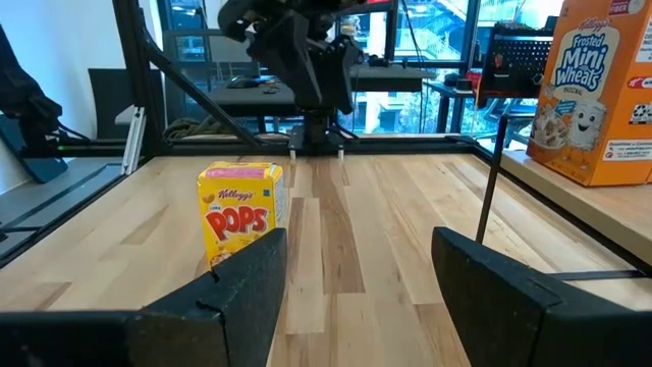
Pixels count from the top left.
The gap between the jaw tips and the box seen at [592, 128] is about 20 cm.
